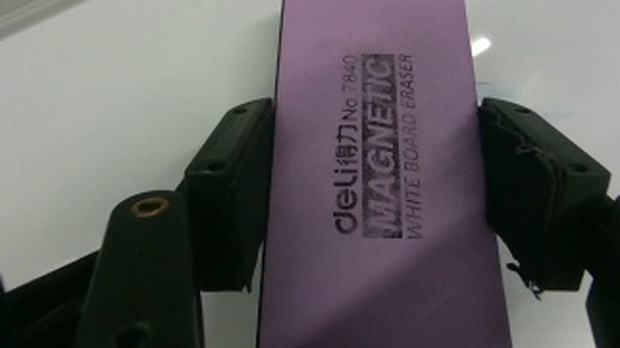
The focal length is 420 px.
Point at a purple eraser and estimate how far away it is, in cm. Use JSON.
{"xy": [384, 273], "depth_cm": 7.9}
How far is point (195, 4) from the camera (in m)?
0.156
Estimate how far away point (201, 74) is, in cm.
14.4
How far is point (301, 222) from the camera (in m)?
0.083
